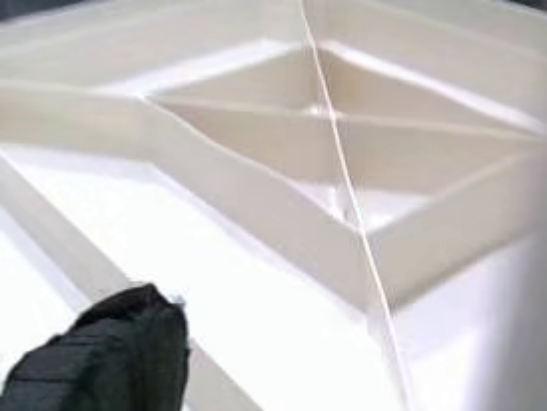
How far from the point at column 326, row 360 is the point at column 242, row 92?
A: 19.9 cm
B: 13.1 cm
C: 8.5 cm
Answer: A: 19.9 cm
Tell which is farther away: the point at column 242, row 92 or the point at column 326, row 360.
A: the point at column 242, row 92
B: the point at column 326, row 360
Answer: A: the point at column 242, row 92
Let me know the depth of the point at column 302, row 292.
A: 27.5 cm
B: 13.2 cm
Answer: A: 27.5 cm
